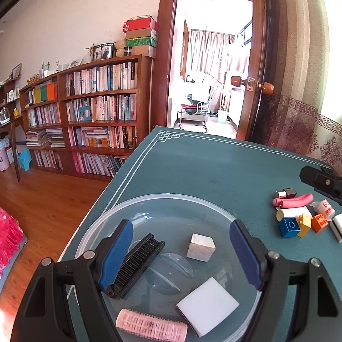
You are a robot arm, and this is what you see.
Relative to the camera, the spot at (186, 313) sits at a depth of 11 centimeters.
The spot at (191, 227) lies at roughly 22 centimeters from the camera.
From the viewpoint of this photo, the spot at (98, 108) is 115 centimeters away.
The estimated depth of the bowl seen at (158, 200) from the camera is 23 centimeters.
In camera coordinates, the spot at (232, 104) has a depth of 341 centimeters.
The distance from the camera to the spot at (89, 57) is 99 centimeters.
